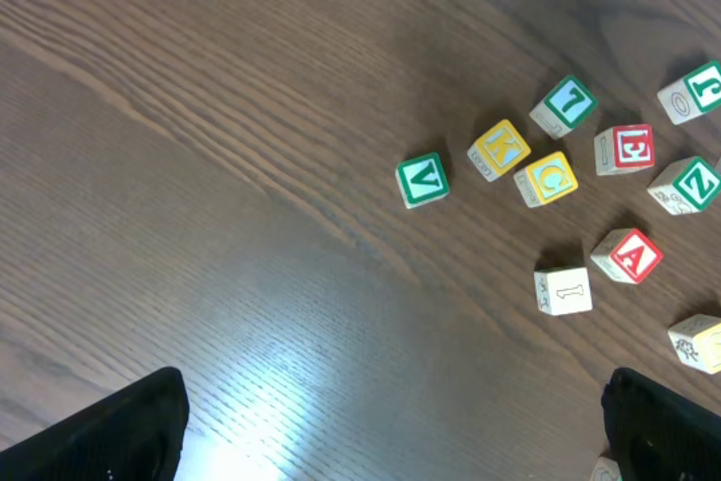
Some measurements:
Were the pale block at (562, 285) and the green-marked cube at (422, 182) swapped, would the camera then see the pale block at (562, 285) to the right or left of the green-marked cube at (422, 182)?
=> left
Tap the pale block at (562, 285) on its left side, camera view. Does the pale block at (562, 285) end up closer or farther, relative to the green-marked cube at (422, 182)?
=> farther
